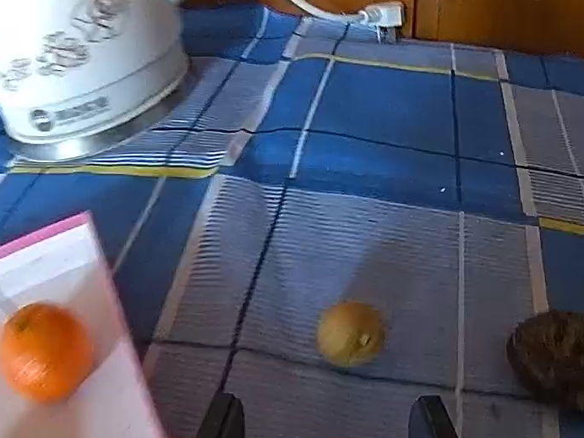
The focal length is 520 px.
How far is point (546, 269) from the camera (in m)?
0.248
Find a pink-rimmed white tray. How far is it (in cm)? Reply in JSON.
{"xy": [111, 390], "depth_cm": 20.1}
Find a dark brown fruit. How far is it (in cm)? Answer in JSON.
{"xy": [563, 372], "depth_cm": 18.4}
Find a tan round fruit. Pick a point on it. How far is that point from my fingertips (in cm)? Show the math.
Where the fingertips would meet: pixel (323, 407), depth ≈ 13.1 cm
Tan round fruit: pixel (350, 331), depth ≈ 19.6 cm
Forward = object depth - fingertip depth = 19.6 - 13.1 = 6.5 cm
Right of the fingertips ≈ 1.0 cm
Down from the fingertips ≈ -1.2 cm
Straight-line distance = √(forward² + right² + down²) = √(6.5² + 1.0² + (-1.2)²) = 6.7 cm
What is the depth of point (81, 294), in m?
0.232
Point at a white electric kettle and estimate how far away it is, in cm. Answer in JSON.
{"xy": [67, 21], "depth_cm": 25.4}
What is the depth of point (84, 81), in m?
0.283
